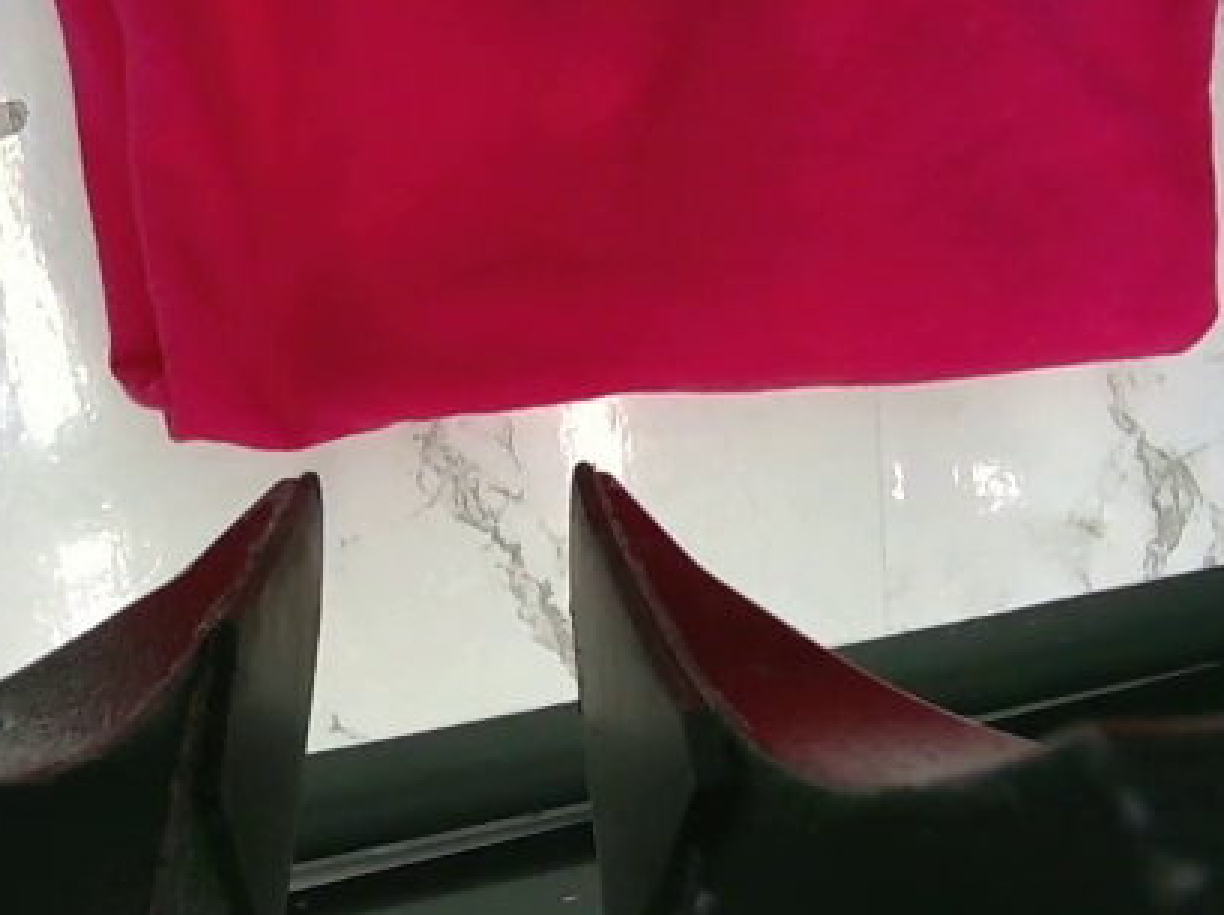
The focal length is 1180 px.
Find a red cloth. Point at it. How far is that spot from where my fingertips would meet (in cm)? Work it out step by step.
Where the fingertips would meet: at (440, 506), depth ≈ 14.9 cm
Red cloth: at (573, 19), depth ≈ 21.7 cm
Ahead = object depth − fingertip depth = 21.7 − 14.9 = 6.8 cm
Right of the fingertips ≈ 2.4 cm
Down from the fingertips ≈ -8.2 cm
Distance = √(ahead² + right² + down²) = √(6.8² + 2.4² + (-8.2)²) = 10.9 cm
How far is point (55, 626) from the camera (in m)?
0.236
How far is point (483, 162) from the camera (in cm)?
21.8
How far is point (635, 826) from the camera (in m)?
0.094
